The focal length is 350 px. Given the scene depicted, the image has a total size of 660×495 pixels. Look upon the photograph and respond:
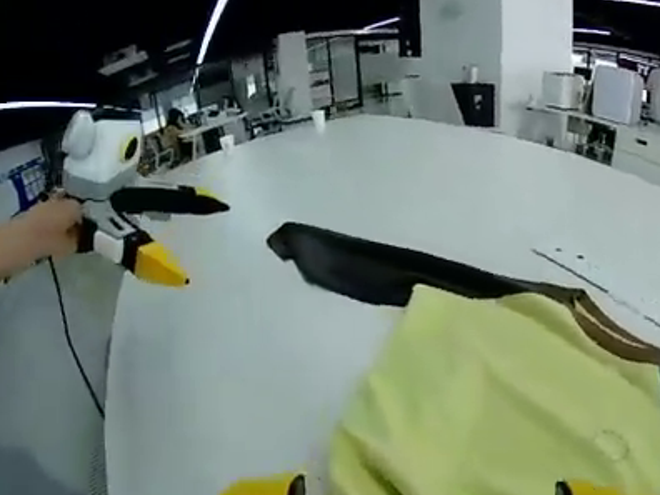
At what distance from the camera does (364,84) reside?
237.02 inches

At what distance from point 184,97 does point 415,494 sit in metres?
6.696

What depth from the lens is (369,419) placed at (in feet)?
0.710

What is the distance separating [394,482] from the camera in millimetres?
164

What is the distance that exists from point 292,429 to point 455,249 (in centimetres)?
30.8

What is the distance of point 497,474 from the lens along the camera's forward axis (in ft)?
0.558

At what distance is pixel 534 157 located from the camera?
2.644 ft

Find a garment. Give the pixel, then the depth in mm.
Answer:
[499,415], 211 mm

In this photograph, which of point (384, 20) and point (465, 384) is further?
point (384, 20)

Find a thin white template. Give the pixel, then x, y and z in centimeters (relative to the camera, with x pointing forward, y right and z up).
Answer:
(640, 300), at (27.8, 34.5, -4.5)

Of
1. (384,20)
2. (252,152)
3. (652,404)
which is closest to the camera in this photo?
(652,404)

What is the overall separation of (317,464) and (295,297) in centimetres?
21.8

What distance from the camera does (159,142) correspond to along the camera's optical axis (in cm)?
482.5

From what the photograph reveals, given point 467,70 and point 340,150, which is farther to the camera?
point 467,70

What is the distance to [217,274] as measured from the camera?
0.513 metres

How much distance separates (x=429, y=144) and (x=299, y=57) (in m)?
5.710

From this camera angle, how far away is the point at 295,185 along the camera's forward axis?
0.819 metres

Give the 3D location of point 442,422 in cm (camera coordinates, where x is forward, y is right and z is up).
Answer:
(21.3, 7.5, -12.2)

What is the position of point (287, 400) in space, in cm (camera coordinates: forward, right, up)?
(27.8, -4.1, -12.7)
